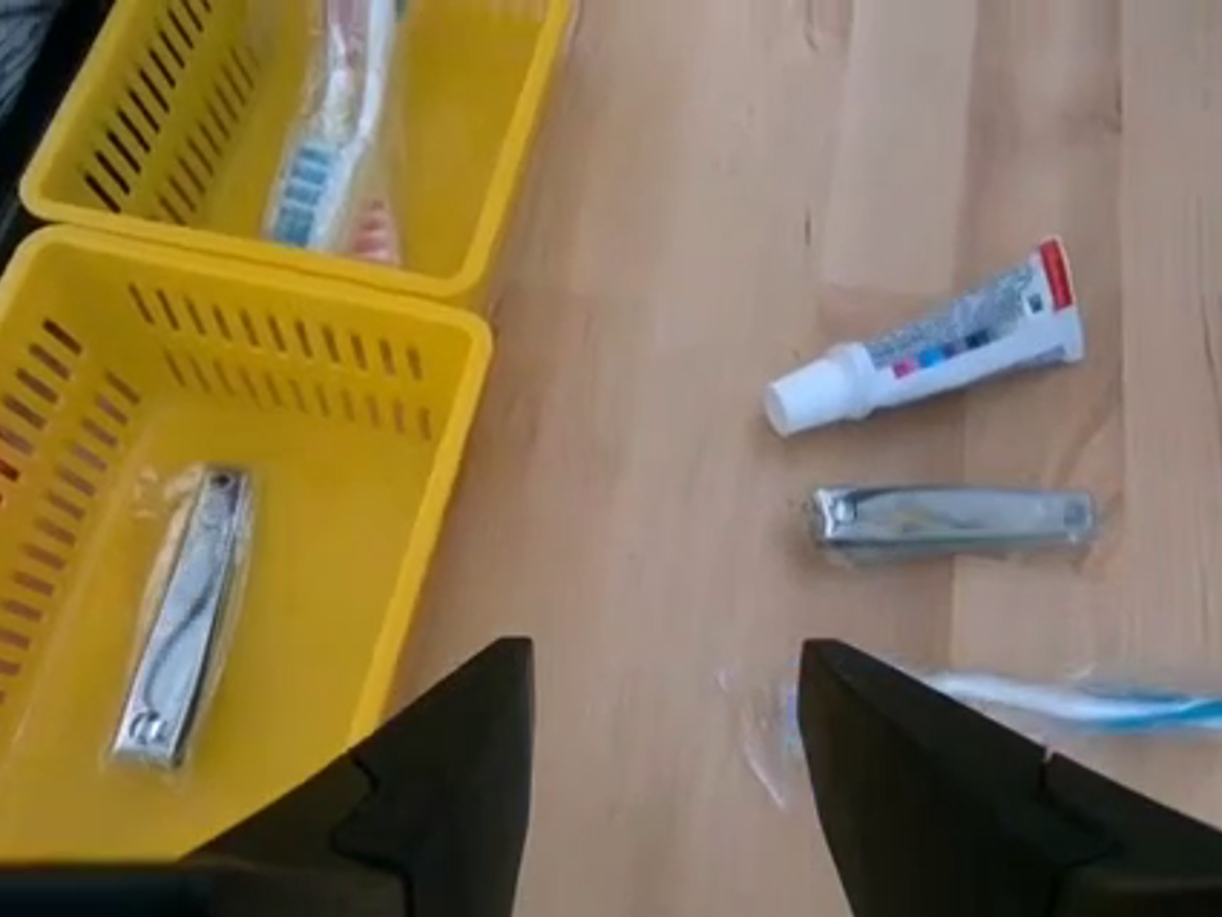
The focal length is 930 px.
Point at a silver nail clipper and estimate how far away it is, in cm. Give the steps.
Pixel: (182, 659)
Opposite edges: (147, 762), (243, 473)
Apparent size = √((243 - 147)² + (762 - 473)²) = 305 px
Physical size ≈ 7.7 cm
Depth = focal length × physical size / apparent size = 930 × 7.7 / 305 = 23.5 cm
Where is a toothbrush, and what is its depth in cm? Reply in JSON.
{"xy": [309, 219], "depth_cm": 24.2}
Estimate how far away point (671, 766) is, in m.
0.234
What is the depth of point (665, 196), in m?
0.291
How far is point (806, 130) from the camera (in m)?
0.301
